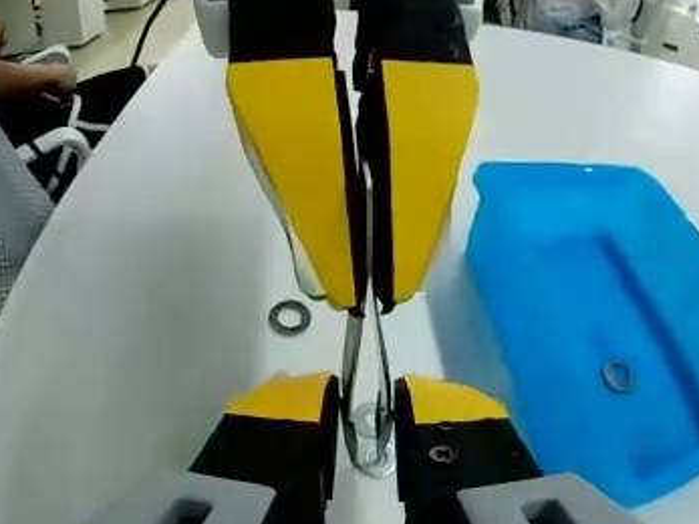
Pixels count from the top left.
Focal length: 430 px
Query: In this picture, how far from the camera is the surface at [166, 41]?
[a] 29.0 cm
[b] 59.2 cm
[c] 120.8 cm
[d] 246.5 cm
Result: d
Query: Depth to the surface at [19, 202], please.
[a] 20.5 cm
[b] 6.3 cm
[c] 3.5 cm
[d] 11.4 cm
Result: a
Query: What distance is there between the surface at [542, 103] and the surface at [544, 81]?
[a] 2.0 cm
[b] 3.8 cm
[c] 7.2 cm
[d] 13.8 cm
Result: c
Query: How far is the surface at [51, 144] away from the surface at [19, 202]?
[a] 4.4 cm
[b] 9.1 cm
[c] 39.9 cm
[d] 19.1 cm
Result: c
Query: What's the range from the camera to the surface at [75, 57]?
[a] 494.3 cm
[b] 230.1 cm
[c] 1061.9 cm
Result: b
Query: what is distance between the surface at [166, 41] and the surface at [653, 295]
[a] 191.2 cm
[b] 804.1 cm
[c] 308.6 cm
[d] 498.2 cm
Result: c
